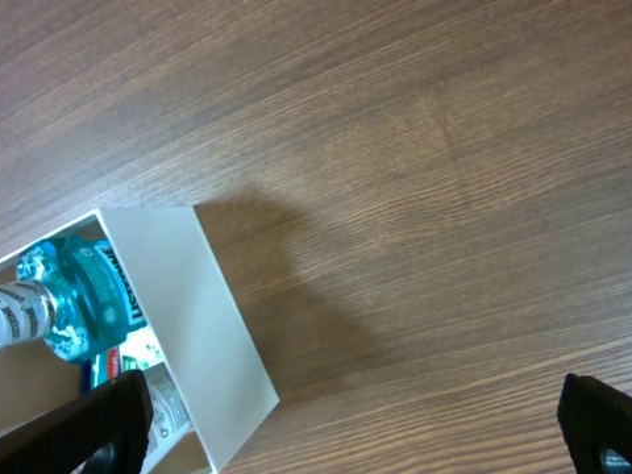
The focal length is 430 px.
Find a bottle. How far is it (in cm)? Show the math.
Pixel: (70, 304)
Edge pixels: (16, 266), (62, 357)
Size in pixels = sqrt((62 - 16)^2 + (357 - 266)^2) = 102 px
Real size: about 5.7 cm
Distance from the camera = focal length * real size / size in pixels = 430 * 5.7 / 102 = 24.0 cm
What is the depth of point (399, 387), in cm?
34.4
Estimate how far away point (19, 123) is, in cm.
39.4
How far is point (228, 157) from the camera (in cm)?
35.7
